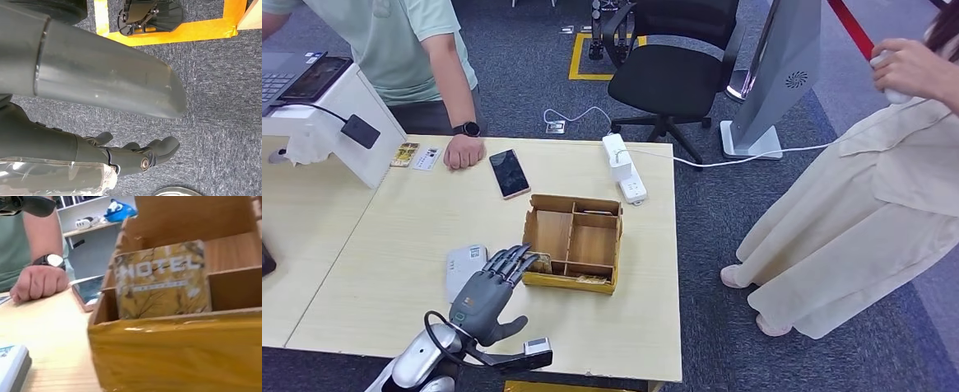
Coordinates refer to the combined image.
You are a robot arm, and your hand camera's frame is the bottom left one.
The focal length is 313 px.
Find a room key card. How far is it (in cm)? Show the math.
Pixel: (163, 277)
Edge pixels: (115, 287), (207, 275)
Apparent span = sqrt((207 - 115)^2 + (287 - 275)^2) = 93 px
True span ≈ 5.3 cm
Depth = focal length * true span / apparent span = 313 * 5.3 / 93 = 17.8 cm
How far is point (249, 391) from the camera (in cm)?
15.2
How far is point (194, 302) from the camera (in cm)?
17.0
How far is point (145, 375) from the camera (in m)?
0.169
